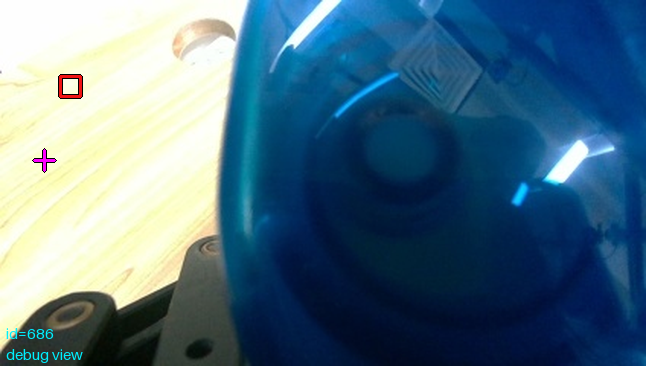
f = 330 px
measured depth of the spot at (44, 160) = 8.5 inches
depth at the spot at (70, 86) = 9.4 inches
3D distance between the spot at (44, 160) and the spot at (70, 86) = 2.4 inches
